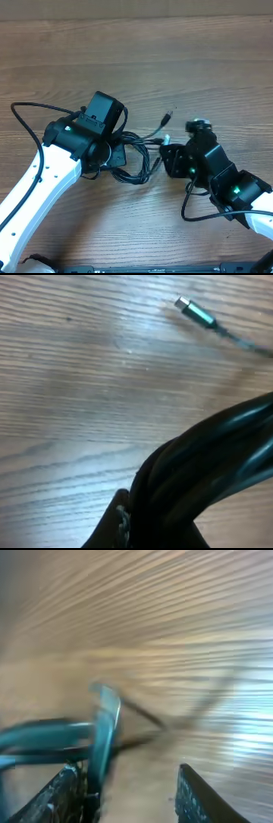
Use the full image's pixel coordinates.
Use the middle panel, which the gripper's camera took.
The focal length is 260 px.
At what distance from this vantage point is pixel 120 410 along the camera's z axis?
0.220 m

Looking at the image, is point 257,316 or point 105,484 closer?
point 257,316

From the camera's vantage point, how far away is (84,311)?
196 millimetres

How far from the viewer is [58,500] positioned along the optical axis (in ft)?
0.777

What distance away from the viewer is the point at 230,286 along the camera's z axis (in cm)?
20.2

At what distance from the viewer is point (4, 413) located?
0.692ft

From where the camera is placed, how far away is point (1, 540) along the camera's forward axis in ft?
0.791

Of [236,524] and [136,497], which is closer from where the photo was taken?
[136,497]

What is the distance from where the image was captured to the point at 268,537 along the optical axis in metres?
0.277

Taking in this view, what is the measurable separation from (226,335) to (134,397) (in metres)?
0.093

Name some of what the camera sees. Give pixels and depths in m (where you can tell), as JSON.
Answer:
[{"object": "plug", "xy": [192, 310], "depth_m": 0.204}, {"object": "cables", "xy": [272, 441]}, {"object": "table", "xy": [17, 388], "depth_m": 0.207}]

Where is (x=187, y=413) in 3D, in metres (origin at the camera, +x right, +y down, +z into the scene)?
(0.045, 0.002, 0.227)

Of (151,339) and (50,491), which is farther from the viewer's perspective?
(50,491)

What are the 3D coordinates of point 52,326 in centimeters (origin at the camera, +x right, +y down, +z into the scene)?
(-6.2, -6.3, 19.7)

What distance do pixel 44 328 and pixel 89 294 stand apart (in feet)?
0.136

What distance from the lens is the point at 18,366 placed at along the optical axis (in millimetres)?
202

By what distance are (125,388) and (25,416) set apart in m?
0.083
